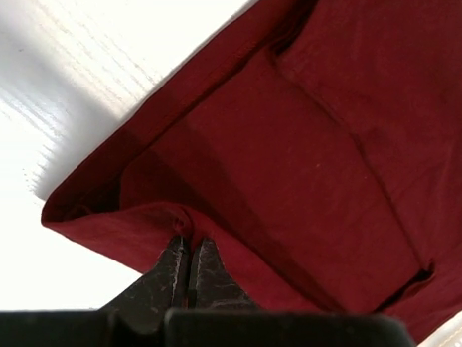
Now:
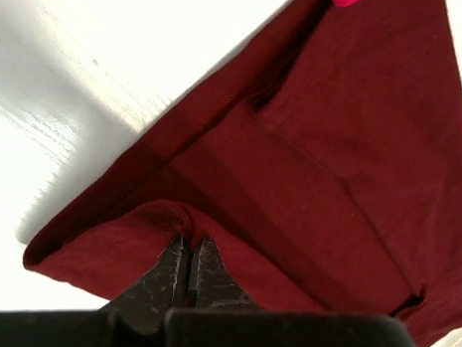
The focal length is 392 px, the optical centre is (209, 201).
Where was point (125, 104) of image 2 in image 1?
[154, 45]
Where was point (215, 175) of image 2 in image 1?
[235, 125]
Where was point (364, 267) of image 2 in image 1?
[375, 235]
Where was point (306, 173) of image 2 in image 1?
[322, 129]
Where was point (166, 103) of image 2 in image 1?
[192, 46]
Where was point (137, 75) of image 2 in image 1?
[166, 14]
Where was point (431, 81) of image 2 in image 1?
[442, 37]
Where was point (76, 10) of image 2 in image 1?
out of view
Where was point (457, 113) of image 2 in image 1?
out of view
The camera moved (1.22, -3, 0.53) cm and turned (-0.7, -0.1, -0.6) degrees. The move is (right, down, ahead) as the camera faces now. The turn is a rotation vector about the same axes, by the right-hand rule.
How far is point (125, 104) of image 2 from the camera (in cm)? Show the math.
In image 1: (154, 45)
Lens distortion: small
Corrected for the turn = (154, 45) rotated by (0.7, 0.1, 0.6) degrees = (156, 39)
Parallax in y = 39 - 104 = -65 px
Pixels from centre = 39 - 201 = -162 px
Depth = (focal length * move down - pixels from centre * move ahead) / parallax = (392 * (-3) - (-162) * 0.53) / (-65) = (-1176 - (-85.86)) / (-65) = -1090.14 / (-65) = 16.8 cm
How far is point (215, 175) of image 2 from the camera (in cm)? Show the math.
In image 1: (235, 125)
Lens distortion: small
Corrected for the turn = (235, 125) rotated by (0.7, 0.1, 0.6) degrees = (237, 120)
Parallax in y = 120 - 175 = -55 px
Pixels from centre = 120 - 201 = -81 px
Depth = (focal length * move down - pixels from centre * move ahead) / parallax = (392 * (-3) - (-81) * 0.53) / (-55) = (-1176 - (-42.93)) / (-55) = -1133.07 / (-55) = 20.6 cm
